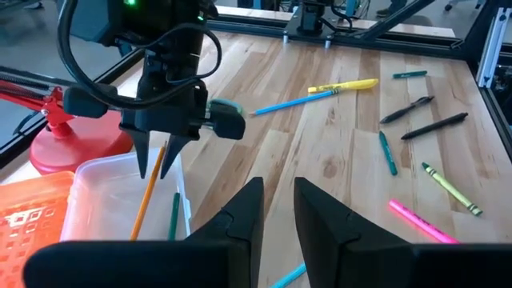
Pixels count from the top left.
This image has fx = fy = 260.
Going 34 centimeters along the direction the fingers point: short of the yellow-green crayon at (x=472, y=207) still? True or false?
=> False.
how much left or right till im lined up with the yellow-green crayon
Round it.
=> For the yellow-green crayon: 26 centimeters right.
